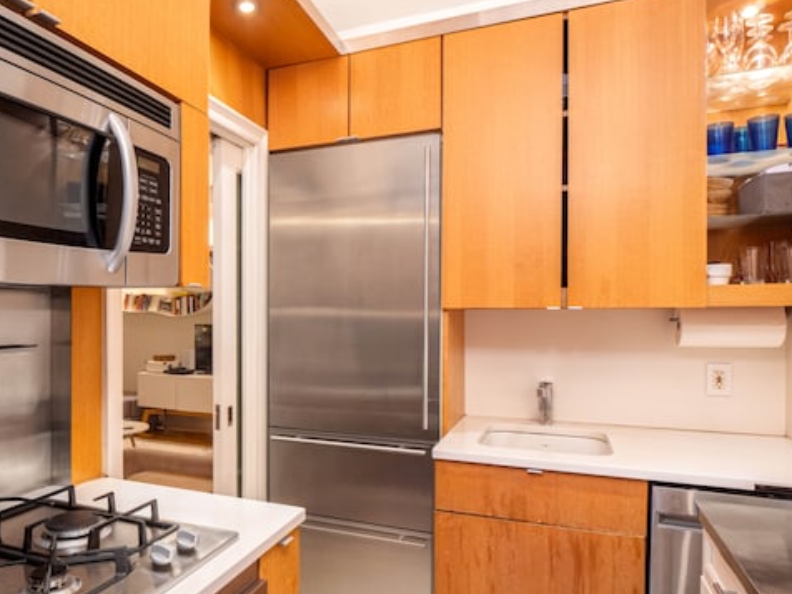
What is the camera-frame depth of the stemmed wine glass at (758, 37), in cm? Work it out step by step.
Opposite edges: (757, 13), (763, 68)
Real size parallel to the image plane: about 18.6 cm
Apparent size = sqrt((763 - 757)^2 + (68 - 13)^2) = 55 px
Focal length: about 580 px
Depth = focal length * real size / apparent size = 580 * 18.6 / 55 = 196.1 cm
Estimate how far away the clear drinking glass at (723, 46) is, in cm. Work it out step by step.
Opposite edges: (732, 12), (732, 72)
Real size parallel to the image plane: about 20.5 cm
Apparent size = 72 - 12 = 60 px
Depth = focal length * real size / apparent size = 580 * 20.5 / 60 = 198.2 cm
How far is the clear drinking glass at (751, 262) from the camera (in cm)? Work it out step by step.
Opposite edges: (751, 245), (751, 284)
Real size parallel to the image plane: about 13.3 cm
Apparent size = 284 - 245 = 39 px
Depth = focal length * real size / apparent size = 580 * 13.3 / 39 = 197.8 cm
